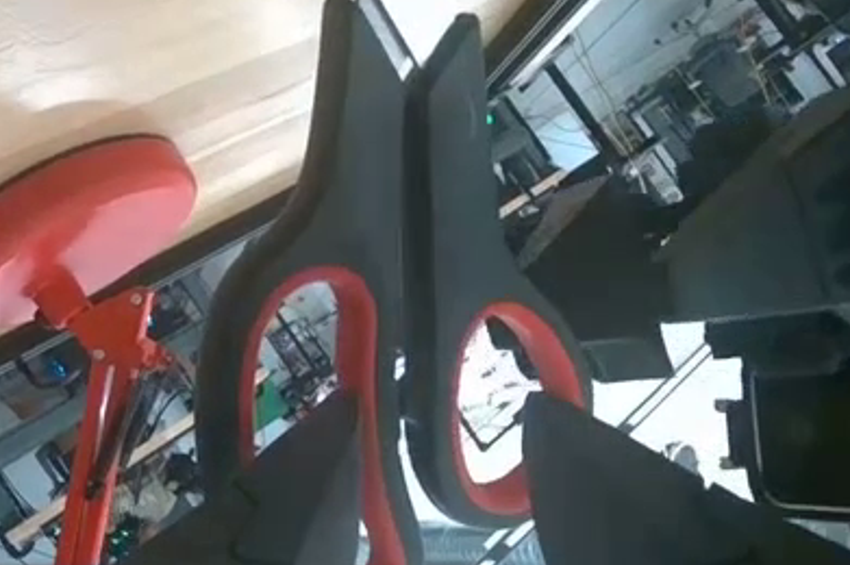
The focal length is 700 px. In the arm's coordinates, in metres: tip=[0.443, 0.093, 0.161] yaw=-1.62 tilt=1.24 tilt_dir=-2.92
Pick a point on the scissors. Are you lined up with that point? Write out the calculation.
Scissors: pixel (377, 287)
Going straight down, the gripper lands at: (431, 424)
Offset right in the image ≈ 0.007 m, ignoring height (the point only appears left of the landing spot because of the viewpoint)
Offset up in the image ≈ -0.003 m
Image right, in the arm's axes = (cos(yaw), sin(yaw)) = (cos(-1.62), sin(-1.62)) = (-0.049, -0.999)
Image up, in the arm's axes = (-sin(yaw), cos(yaw)) = (0.999, -0.049)
Move = offset right × image right + offset up × image up = 0.007 × (-0.049, -0.999) + (-0.003) × (0.999, -0.049) = (-0.003, -0.007) m
Goal = tip + move = (0.443, 0.093) + (-0.003, -0.007) = (0.440, 0.086) m
Distance to move = √((-0.003)² + (-0.007)²) = 0.008 m
Lined up (within 0.02 m)? 0.008 < 0.02, so yes
